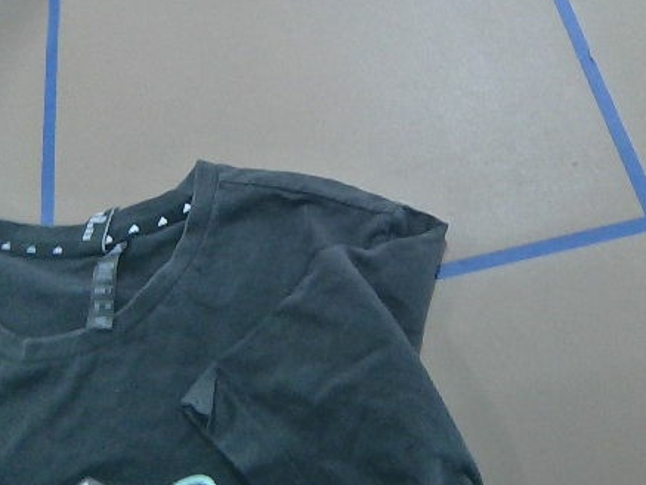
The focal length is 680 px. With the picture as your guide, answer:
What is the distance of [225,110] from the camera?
51.1 centimetres

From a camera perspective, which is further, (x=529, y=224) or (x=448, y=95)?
(x=448, y=95)

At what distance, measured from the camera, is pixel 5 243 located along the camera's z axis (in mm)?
494

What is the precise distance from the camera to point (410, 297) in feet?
1.362

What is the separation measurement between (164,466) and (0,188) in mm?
256

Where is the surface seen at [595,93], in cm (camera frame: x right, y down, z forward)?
(18.4, -10.0, 45.3)

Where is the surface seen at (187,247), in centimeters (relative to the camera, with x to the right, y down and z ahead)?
(-9.0, 0.3, 46.0)

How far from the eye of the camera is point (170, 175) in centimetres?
49.4

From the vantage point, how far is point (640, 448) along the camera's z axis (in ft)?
1.163

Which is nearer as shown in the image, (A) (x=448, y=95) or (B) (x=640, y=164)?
(B) (x=640, y=164)

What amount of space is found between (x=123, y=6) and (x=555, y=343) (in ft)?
1.435

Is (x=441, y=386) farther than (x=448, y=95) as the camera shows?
No

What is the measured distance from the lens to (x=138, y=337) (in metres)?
0.435

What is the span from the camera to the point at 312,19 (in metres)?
0.532

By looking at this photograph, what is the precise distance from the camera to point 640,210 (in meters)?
0.411

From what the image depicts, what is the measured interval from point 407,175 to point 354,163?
0.038 metres

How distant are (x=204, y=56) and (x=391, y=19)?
14.7 cm

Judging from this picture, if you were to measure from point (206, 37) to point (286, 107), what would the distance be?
101mm

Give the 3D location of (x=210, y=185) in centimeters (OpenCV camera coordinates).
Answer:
(-7.7, -3.9, 47.1)

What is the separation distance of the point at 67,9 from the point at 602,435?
1.730 ft

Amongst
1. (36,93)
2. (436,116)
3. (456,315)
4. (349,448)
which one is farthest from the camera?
(36,93)

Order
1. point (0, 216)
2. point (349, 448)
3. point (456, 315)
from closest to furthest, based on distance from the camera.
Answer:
point (349, 448), point (456, 315), point (0, 216)

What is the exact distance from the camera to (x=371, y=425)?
1.260ft
